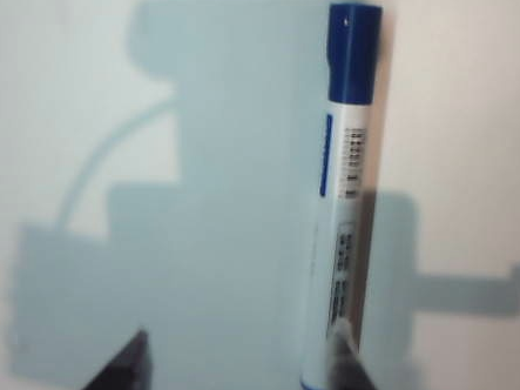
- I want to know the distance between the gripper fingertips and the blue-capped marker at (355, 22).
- It measures 4.1 inches.
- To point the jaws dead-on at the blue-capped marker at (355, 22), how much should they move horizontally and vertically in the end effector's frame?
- Go 1.1 inches right and 1.2 inches up.
